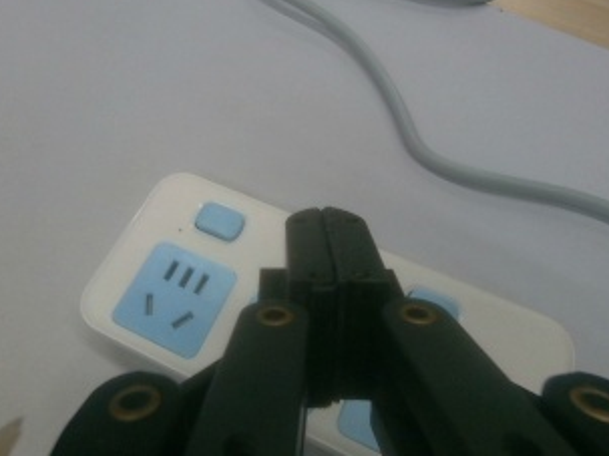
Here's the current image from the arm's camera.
**Question:** To tow the power strip toward the nearer side edge of the picture, do you pull it left?
**Answer:** Yes

**Question:** Which direction, right or left, would you tug the power strip to get it nearer the middle of the image?
**Answer:** Right

